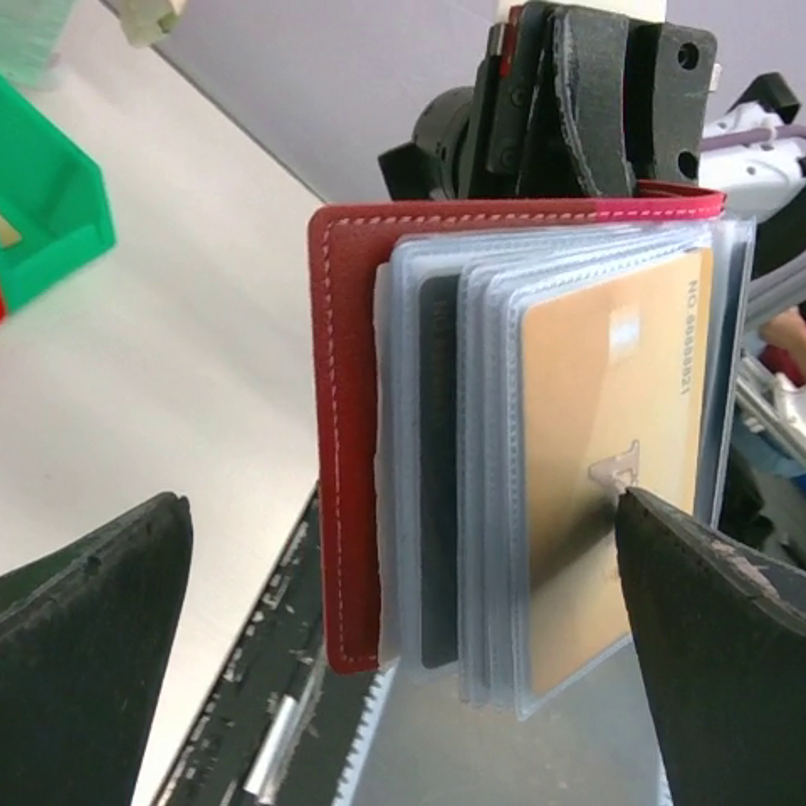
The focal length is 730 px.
If this image were projected onto a see-through screen, is the tan card near (613,336) on the right or left for viewers on the projector's side?
right
When laying out callouts, which side of the tan card near (613,336), right or left, is nearer the gripper?
left
